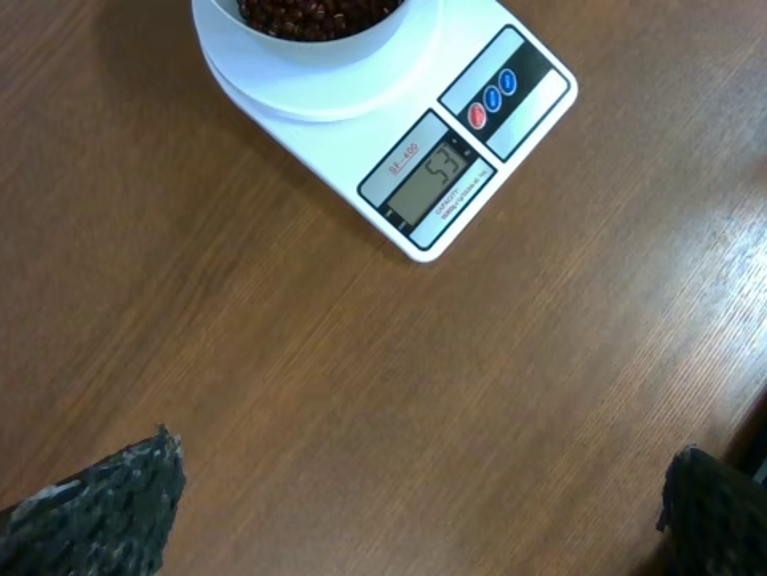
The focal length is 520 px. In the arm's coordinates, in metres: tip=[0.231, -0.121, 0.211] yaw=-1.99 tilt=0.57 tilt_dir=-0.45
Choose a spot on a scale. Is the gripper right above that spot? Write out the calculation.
Scale: at (411, 112)
Going straight down, the gripper lands at: (421, 385)
Offset right in the image ≈ -0.009 m
Offset up in the image ≈ 0.160 m
Image right, in the arm's axes = (cos(yaw), sin(yaw)) = (cos(-1.99), sin(-1.99)) = (-0.407, -0.913)
Image up, in the arm's axes = (-sin(yaw), cos(yaw)) = (0.913, -0.407)
Move = offset right × image right + offset up × image up = -0.009 × (-0.407, -0.913) + 0.160 × (0.913, -0.407) = (0.150, -0.057) m
New position = tip + move = (0.231, -0.121) + (0.150, -0.057) = (0.381, -0.178) m
Distance to move = √(0.150² + (-0.057)²) = 0.160 m
Lined up (within 0.02 m)? 0.160 ≥ 0.02, so no
